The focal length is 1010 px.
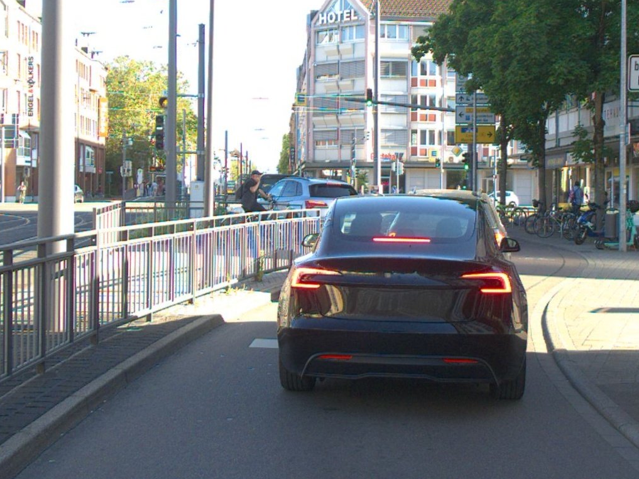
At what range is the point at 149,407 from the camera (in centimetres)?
715

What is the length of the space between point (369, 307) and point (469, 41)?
28128 mm

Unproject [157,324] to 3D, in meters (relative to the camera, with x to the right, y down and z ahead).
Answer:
(-1.60, 0.80, 10.07)

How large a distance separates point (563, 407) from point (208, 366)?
9.77ft

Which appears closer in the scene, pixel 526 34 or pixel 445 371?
pixel 445 371

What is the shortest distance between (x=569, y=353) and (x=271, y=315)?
379cm

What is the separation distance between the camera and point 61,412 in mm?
6392

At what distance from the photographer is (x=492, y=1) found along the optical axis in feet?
111

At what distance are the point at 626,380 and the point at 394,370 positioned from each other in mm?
2329

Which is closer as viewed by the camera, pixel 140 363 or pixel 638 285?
pixel 140 363

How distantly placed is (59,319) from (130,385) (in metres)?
0.73

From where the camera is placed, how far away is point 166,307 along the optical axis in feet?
34.9

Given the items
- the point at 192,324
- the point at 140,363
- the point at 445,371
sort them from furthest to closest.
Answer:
the point at 192,324, the point at 140,363, the point at 445,371

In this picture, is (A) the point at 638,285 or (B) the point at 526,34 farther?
(B) the point at 526,34

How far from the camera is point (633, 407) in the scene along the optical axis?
7.09 m

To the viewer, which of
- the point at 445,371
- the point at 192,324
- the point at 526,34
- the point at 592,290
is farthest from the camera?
the point at 526,34

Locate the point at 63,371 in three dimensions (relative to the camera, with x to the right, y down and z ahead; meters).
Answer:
(-1.90, 0.94, 7.65)

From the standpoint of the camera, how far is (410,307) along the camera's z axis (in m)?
6.84

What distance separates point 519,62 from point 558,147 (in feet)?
53.6

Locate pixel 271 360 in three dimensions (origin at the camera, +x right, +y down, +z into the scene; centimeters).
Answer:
(-42, 101, 906)

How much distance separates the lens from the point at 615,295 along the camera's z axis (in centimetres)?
1445

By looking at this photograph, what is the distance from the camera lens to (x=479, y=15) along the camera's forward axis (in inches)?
1352

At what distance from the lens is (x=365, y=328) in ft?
22.6
